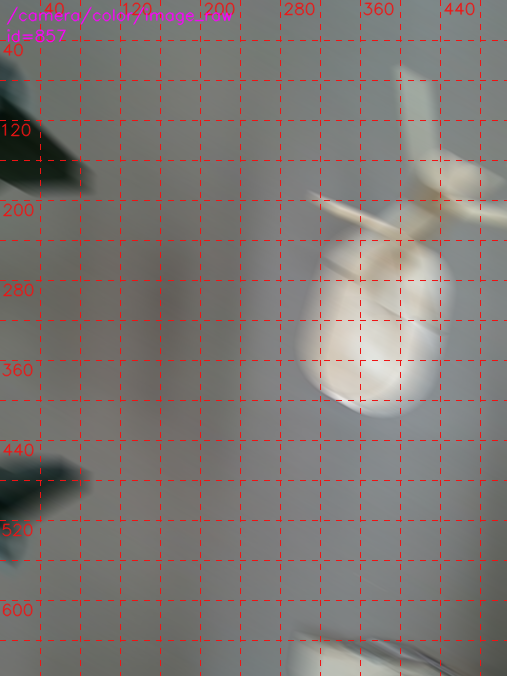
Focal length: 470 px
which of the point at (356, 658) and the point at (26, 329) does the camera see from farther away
point at (26, 329)
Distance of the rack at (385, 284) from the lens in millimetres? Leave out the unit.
555
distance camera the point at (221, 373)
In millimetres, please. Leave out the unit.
598
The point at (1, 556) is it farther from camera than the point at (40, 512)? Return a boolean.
false
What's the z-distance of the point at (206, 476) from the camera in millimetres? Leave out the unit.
600
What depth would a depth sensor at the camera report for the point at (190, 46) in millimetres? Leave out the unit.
608
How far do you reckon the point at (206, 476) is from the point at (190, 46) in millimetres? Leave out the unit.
559
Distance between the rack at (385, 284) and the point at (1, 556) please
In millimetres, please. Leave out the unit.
514
